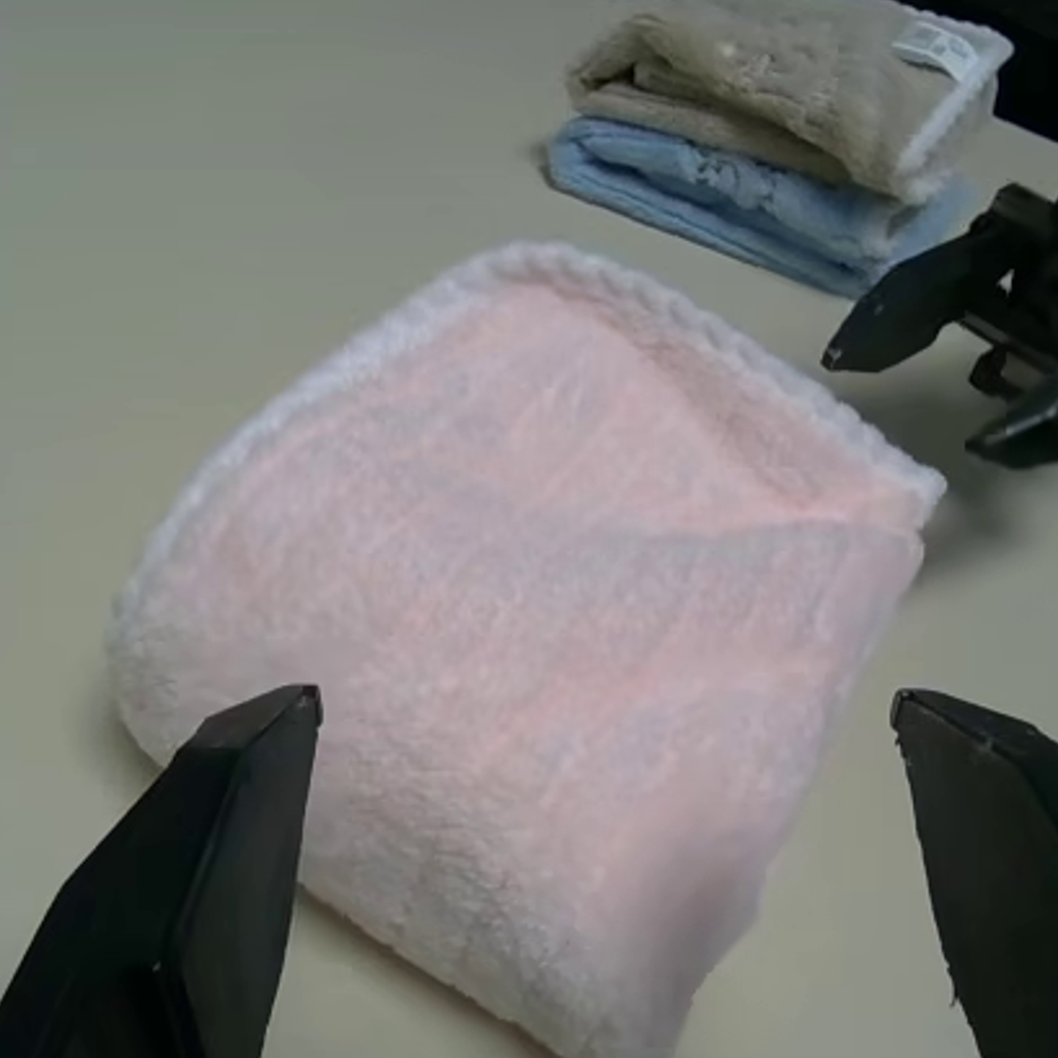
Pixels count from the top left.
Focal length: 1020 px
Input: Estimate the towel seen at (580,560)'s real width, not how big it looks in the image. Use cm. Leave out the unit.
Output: 13.2
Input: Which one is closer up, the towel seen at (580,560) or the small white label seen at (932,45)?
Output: towel
